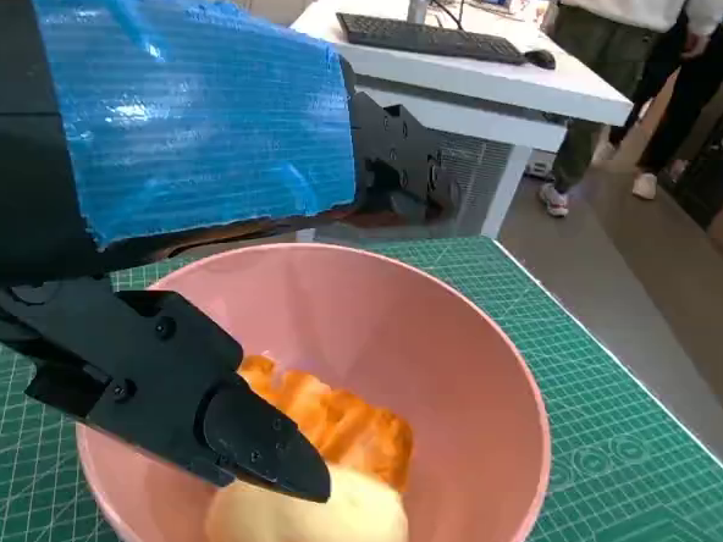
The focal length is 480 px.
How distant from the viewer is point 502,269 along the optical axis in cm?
48.0

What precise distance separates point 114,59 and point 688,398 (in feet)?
5.570

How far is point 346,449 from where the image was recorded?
219mm

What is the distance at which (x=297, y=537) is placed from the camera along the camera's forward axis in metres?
0.161

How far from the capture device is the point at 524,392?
0.727 feet

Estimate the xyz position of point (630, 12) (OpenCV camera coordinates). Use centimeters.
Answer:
(85.8, -82.3, 153.4)

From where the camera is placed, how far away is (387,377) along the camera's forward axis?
287mm

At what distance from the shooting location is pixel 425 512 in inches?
8.84

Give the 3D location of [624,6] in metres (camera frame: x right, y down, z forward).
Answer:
(0.839, -0.843, 1.535)

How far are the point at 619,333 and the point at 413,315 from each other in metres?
1.531

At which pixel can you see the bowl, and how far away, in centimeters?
(469, 349), 25.7 centimeters

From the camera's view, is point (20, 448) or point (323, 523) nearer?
point (323, 523)

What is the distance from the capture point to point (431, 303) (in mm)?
275

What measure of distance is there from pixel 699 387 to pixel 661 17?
1.165 metres

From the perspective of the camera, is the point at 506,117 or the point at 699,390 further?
the point at 699,390

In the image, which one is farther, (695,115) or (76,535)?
(695,115)

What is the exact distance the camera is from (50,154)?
0.186 feet

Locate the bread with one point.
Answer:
[347,430]

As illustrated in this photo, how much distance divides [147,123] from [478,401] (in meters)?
0.220
